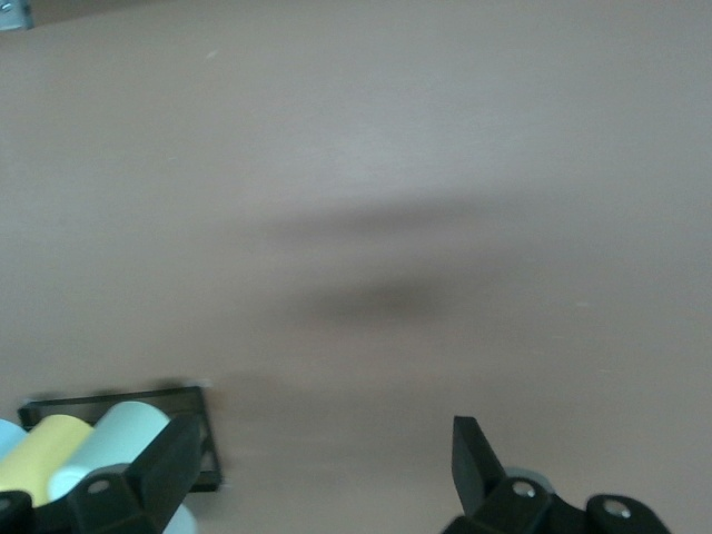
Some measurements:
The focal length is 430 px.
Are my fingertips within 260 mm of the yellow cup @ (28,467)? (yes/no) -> No.
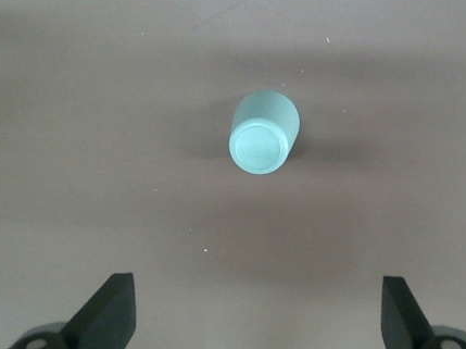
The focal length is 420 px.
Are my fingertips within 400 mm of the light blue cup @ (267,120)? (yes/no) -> Yes.
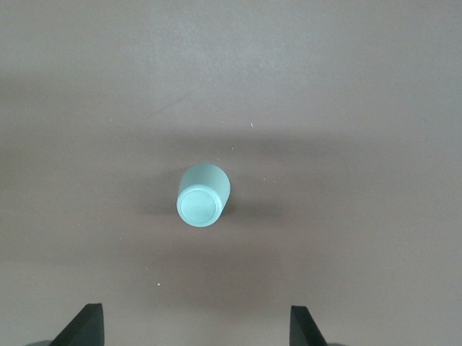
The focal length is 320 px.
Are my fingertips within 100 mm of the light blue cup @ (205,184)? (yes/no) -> No.
